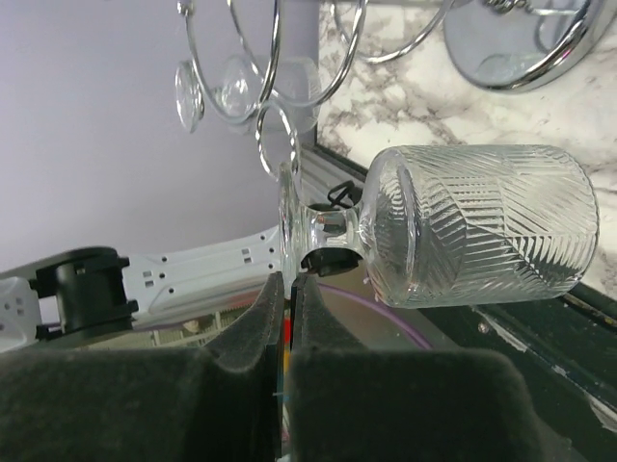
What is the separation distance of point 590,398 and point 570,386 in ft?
0.054

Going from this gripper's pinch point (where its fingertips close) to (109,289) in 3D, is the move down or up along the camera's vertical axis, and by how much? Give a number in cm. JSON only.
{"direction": "down", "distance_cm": 3.5}

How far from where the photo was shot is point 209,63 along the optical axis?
1.986ft

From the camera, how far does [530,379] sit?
14.27 inches

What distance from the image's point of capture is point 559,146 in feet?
0.978

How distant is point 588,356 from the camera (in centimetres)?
30.6

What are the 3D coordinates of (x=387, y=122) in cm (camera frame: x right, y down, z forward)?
(9.8, -14.5, 49.2)

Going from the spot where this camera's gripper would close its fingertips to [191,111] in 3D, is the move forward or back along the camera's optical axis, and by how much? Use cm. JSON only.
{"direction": "forward", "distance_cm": 15.4}

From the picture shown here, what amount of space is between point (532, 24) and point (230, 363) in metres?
0.346

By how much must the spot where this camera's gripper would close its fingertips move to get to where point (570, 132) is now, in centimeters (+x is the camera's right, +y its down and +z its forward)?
(20.6, -9.8, 14.0)

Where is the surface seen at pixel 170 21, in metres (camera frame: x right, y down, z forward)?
(-0.211, -0.317, 0.557)

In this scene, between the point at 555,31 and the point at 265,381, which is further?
the point at 555,31

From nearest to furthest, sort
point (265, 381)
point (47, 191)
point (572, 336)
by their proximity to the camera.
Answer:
point (265, 381) → point (572, 336) → point (47, 191)

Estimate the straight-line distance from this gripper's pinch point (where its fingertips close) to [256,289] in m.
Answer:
0.293

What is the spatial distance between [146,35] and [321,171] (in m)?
0.349

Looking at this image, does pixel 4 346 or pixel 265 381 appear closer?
pixel 265 381

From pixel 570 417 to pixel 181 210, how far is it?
628mm

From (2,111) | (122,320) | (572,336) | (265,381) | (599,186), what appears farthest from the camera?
(2,111)

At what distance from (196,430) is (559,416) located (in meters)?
0.416

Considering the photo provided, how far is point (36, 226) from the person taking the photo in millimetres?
598

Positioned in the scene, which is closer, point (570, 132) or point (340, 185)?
point (570, 132)

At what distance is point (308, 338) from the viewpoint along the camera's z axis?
8.3cm

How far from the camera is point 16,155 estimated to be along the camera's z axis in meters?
0.547

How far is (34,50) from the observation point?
505mm

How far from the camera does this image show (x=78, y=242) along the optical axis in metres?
0.639

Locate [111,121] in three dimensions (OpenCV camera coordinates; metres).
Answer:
(-0.311, -0.174, 0.582)

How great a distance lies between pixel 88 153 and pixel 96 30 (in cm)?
17.9
